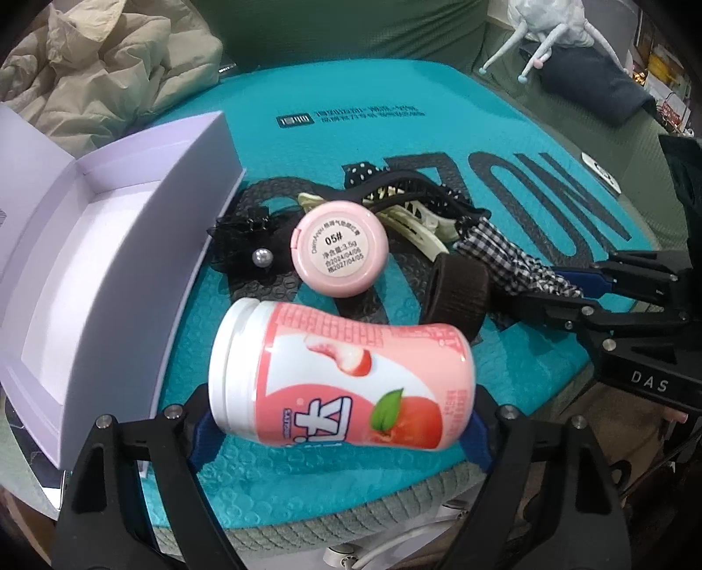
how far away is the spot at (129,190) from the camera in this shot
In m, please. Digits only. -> 0.198
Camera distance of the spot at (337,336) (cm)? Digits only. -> 8.0
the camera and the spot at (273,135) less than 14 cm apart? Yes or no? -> No
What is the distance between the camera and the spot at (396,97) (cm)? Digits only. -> 31.9
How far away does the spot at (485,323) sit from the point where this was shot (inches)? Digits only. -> 5.6
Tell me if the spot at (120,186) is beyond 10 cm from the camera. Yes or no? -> Yes
